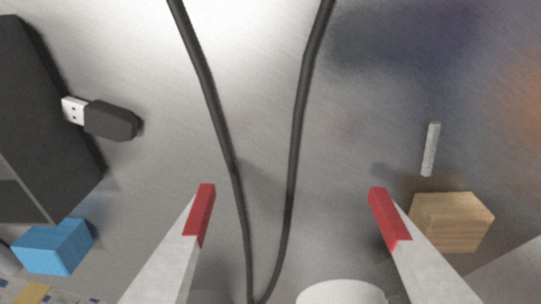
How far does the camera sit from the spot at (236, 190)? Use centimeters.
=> 15.3
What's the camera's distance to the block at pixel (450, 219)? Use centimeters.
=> 13.5
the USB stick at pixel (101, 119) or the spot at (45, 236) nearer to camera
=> USB stick at pixel (101, 119)
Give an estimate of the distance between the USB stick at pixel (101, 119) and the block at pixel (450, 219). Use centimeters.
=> 19.3
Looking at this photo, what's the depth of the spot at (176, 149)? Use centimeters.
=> 14.5
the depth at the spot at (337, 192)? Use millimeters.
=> 157
